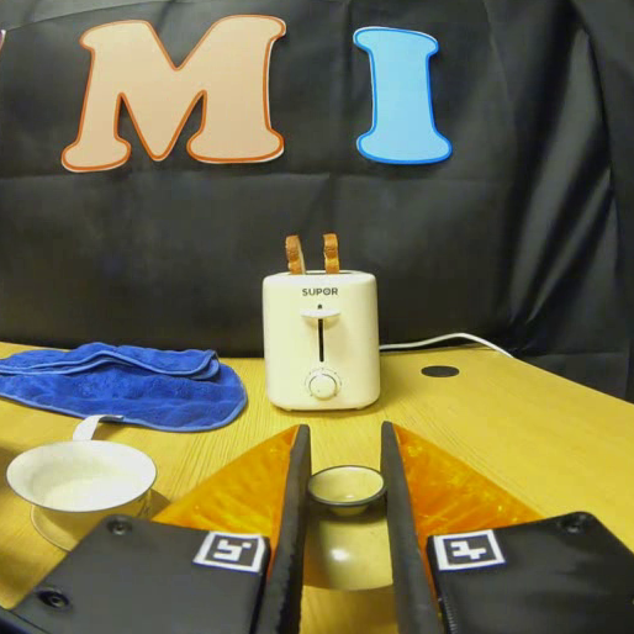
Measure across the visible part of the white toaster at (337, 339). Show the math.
Actual size ≈ 13.7 cm
Edge pixels: (264, 342), (378, 338)
Size in pixels = √((378 - 264)² + (342 - 338)²) = 114 px
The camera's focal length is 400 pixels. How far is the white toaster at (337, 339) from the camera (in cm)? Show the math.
Depth = focal length × actual size / size in pixels = 400 × 13.7 / 114 = 48.1 cm
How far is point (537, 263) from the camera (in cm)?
69.1
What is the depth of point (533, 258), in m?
0.694
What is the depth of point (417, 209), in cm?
70.3
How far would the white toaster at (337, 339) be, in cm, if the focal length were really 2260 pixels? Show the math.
Depth = focal length × actual size / size in pixels = 2260 × 13.7 / 114 = 271.6 cm
